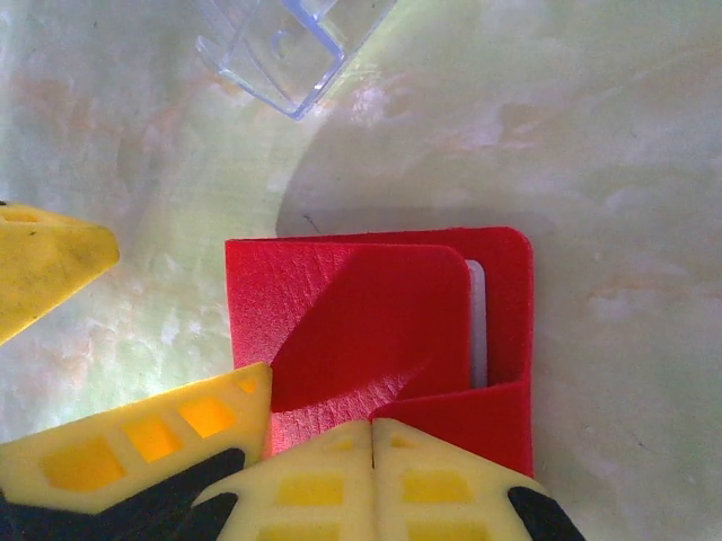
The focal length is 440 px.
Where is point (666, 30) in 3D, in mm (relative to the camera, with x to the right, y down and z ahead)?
(54, -43, 77)

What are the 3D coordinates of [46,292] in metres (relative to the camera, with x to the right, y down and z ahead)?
(-0.114, 0.008, 0.156)

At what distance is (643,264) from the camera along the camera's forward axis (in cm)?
8.2

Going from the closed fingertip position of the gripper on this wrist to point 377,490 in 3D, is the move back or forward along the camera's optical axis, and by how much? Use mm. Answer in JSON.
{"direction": "back", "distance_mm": 29}

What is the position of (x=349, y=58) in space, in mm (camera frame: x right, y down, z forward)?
(-4, -54, 111)

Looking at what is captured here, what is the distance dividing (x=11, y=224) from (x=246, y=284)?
87mm

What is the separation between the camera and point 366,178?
112mm

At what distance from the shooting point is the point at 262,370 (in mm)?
109

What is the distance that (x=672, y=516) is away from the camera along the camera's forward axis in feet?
0.272

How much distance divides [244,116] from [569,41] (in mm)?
89

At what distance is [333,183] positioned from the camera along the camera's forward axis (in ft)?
0.384

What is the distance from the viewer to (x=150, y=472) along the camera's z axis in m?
0.071

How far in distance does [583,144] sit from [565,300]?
3.1 centimetres

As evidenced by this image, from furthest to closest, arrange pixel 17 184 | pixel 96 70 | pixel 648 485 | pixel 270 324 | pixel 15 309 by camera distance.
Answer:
pixel 17 184
pixel 96 70
pixel 15 309
pixel 270 324
pixel 648 485

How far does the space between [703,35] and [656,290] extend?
0.146 feet

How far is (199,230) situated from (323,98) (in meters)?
0.063

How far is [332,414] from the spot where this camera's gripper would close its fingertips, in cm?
1.5

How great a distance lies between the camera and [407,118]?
104 millimetres

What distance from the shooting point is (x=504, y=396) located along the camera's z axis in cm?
8.4

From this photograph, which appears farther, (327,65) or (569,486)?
(327,65)

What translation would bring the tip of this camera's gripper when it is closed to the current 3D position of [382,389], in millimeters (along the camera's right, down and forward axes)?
(2, -10, 4)

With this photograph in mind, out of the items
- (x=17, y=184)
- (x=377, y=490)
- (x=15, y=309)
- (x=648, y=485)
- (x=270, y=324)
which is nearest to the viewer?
(x=377, y=490)

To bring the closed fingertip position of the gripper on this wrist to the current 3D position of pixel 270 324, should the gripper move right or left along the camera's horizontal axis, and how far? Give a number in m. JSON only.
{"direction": "left", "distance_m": 0.026}

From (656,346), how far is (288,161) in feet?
0.323

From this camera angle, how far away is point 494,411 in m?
0.085

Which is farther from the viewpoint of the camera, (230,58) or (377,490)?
(230,58)
